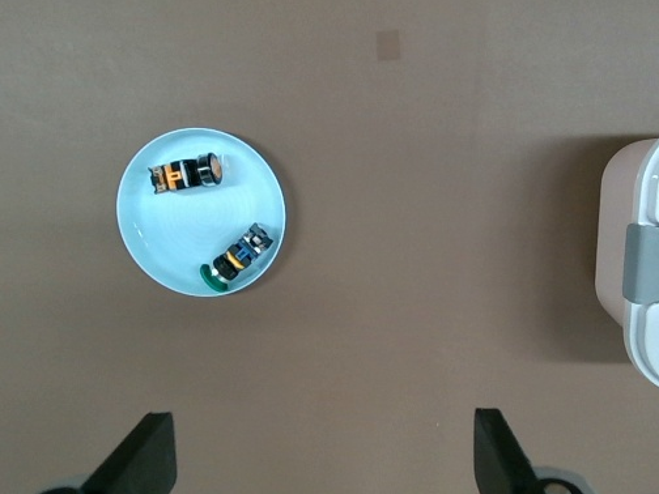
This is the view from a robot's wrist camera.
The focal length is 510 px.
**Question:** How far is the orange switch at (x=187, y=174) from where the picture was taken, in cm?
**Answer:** 53.2 cm.

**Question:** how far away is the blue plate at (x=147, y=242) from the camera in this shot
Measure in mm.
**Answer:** Looks like 581 mm.

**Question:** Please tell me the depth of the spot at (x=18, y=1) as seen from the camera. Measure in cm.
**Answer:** That's 54.5 cm.

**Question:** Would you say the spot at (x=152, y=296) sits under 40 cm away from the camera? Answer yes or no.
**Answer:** no

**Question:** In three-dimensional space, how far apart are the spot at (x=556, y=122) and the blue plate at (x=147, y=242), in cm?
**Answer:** About 46.6 cm apart.

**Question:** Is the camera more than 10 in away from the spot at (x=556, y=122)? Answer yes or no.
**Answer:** yes

